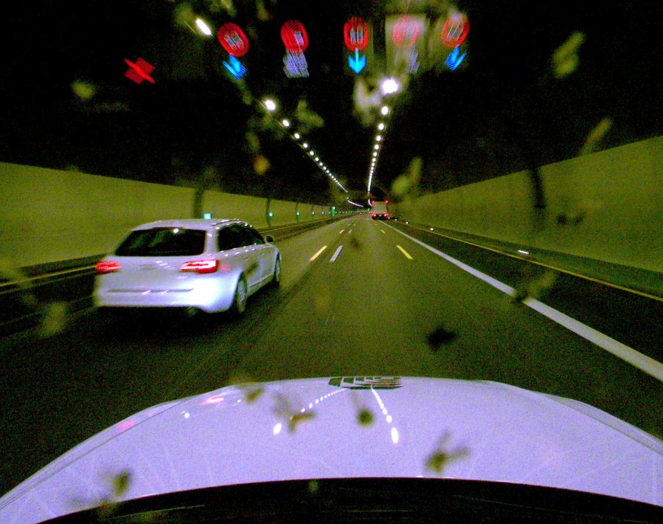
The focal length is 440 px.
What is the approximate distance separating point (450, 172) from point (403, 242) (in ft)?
32.3

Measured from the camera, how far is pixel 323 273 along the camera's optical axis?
36.6 feet

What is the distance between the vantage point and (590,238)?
40.5 feet

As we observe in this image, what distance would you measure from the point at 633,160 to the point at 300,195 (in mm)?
55978

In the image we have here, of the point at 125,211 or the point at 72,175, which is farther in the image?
the point at 125,211

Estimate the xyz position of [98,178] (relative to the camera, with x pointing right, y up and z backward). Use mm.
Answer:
(-8660, 3148, -16933)

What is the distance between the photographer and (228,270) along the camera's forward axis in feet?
20.1

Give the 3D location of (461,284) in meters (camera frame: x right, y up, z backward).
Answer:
(2.77, -0.45, -9.25)

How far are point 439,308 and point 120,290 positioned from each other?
4466mm

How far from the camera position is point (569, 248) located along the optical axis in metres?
13.4

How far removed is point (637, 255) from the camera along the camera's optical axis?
1013 centimetres

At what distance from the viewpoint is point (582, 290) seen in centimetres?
811

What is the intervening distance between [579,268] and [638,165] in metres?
2.84

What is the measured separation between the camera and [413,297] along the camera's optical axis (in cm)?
787

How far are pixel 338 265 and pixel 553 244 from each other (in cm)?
756

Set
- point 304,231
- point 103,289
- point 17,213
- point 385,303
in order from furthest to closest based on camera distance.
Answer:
1. point 304,231
2. point 17,213
3. point 385,303
4. point 103,289

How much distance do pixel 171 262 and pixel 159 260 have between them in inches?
4.6

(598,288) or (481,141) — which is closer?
(598,288)

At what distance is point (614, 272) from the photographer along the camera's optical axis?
961 centimetres

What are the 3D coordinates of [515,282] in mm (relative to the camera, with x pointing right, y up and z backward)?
(3971, -419, -9346)

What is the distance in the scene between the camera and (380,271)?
11.3 meters

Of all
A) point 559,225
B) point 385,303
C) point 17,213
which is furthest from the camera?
point 559,225

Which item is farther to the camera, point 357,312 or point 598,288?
point 598,288
